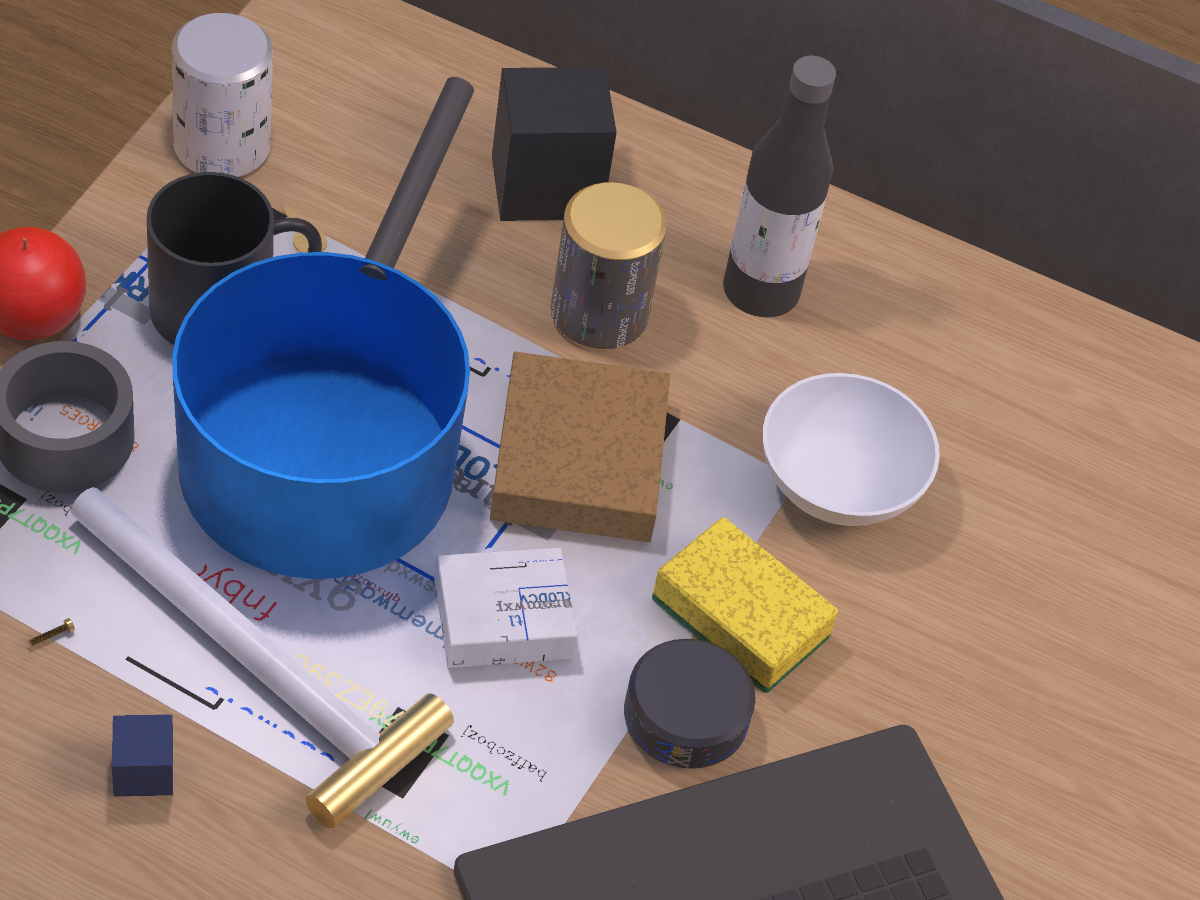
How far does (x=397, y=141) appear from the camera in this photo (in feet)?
6.96

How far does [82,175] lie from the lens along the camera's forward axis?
122.28 inches

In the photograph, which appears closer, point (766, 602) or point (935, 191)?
point (766, 602)

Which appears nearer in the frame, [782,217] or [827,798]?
[827,798]

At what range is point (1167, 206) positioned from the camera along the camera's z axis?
7.089 feet

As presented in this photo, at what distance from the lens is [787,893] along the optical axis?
1.74 metres

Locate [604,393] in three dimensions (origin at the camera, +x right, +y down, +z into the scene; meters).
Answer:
(0.003, -0.040, 1.948)

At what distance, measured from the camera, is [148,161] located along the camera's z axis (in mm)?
2080

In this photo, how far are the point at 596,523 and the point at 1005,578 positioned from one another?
29.5 cm

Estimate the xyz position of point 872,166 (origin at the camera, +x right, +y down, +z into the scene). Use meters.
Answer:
(0.228, -0.237, 2.275)

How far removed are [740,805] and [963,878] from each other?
15.2cm

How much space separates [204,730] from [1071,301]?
29.93 inches

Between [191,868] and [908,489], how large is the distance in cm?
58.0

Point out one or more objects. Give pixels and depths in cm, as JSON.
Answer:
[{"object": "box", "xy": [505, 607], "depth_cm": 183.3}, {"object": "can", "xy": [689, 703], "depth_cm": 179.6}]

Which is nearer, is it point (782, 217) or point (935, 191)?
point (782, 217)

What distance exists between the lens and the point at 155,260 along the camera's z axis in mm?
1919

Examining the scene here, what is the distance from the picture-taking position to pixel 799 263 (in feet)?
6.61

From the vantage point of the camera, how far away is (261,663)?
1.79 metres
